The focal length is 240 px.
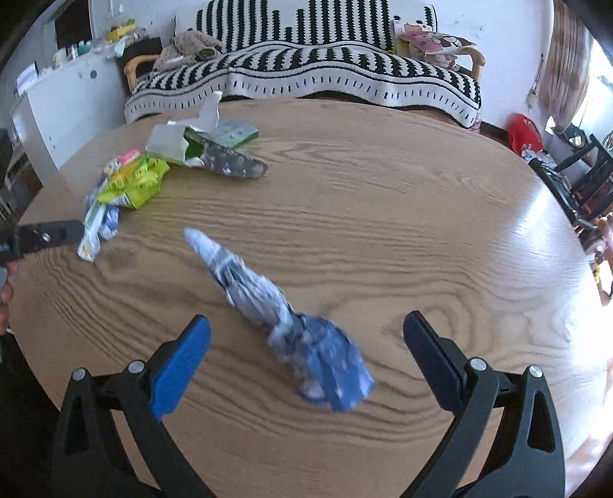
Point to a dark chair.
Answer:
[585,179]

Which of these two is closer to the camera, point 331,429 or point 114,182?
point 331,429

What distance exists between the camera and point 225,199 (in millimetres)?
210

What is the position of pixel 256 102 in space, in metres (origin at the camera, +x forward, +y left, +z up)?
(0.373, 0.092, 0.270)

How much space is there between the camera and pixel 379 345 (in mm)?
130

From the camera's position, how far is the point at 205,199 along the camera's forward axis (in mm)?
212

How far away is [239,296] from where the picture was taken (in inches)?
4.64

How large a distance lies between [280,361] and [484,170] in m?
0.34

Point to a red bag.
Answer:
[523,133]

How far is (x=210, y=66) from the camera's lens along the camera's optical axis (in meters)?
0.71

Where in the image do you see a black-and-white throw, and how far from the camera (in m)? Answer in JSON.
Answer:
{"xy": [307, 75], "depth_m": 0.710}

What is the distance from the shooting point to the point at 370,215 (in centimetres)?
19.3

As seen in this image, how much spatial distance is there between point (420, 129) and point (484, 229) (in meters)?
0.21

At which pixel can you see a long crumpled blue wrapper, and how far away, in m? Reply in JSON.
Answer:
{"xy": [284, 318], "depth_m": 0.110}

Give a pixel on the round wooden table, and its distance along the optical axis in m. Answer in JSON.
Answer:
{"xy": [384, 191], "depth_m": 0.211}

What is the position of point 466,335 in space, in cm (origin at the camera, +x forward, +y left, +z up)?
(12.7, -10.9, -5.9)

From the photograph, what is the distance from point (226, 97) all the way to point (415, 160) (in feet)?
2.81

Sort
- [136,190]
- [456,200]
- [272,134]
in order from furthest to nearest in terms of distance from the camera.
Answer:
[272,134], [456,200], [136,190]

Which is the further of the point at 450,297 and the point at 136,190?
the point at 136,190

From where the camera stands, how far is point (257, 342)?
13.3 centimetres

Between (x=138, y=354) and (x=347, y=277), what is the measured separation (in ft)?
0.53

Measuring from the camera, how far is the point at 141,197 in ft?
0.63
